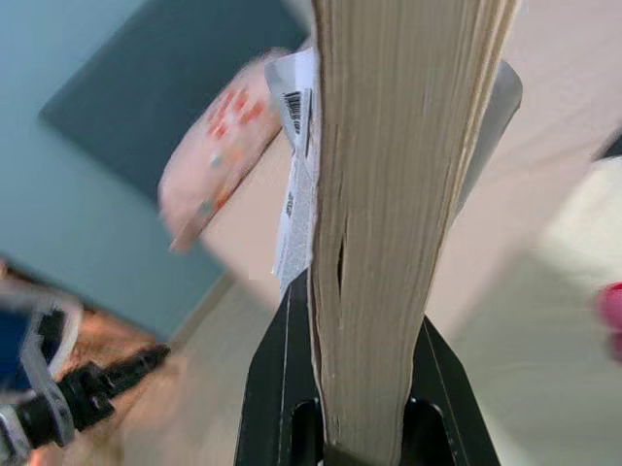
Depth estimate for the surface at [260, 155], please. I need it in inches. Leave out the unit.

43.9

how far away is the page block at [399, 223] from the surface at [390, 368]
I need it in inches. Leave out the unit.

0.9

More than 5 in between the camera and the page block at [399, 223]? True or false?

False.

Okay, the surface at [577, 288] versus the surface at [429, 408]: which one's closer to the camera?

surface at [429, 408]

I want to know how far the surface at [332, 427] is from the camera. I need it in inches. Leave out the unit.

2.6

